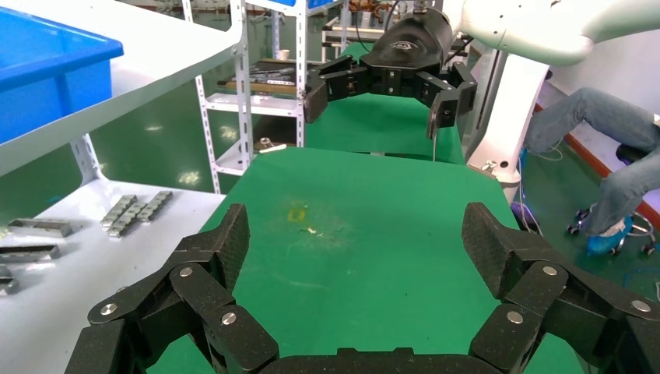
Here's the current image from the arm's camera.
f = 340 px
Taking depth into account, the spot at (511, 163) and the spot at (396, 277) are 1317 millimeters apart.
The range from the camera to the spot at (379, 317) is 472 millimeters.
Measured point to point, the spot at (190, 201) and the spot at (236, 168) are 735 millimeters apart.
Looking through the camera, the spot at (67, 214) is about 774 millimeters away.
